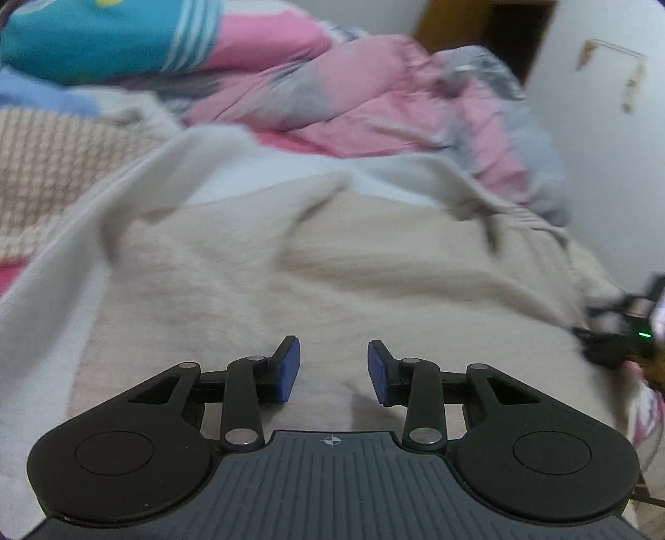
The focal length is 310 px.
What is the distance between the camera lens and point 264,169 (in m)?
0.345

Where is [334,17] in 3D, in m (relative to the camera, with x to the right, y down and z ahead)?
(-0.011, -1.839, 1.684)

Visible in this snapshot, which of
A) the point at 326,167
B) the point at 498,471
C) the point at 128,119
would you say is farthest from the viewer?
the point at 326,167

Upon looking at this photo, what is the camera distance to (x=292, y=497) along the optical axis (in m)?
0.045

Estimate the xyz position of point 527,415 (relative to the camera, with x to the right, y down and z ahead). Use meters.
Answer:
(0.049, 0.036, 0.063)

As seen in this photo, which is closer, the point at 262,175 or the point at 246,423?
the point at 246,423

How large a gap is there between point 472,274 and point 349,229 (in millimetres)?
137

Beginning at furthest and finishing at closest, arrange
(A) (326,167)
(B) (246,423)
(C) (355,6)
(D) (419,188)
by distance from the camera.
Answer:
(C) (355,6) → (D) (419,188) → (A) (326,167) → (B) (246,423)

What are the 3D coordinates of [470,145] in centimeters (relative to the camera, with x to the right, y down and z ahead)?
(29.2, -27.9, 59.8)

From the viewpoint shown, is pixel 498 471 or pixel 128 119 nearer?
pixel 498 471

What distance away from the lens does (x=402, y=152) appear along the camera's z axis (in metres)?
0.563

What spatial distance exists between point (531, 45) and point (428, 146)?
1958 mm

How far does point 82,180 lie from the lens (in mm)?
192

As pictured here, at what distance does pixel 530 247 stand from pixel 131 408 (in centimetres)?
54.6

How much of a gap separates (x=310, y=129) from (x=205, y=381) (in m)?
0.553

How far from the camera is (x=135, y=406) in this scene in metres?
0.064

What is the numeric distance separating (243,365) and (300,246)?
17.4 centimetres

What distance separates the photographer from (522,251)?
434 mm

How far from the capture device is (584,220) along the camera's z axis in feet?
4.015

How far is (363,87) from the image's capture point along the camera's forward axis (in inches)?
23.63

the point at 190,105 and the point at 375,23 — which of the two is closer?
the point at 190,105

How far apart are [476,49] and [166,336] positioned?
958 millimetres

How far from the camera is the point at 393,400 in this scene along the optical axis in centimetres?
10.4
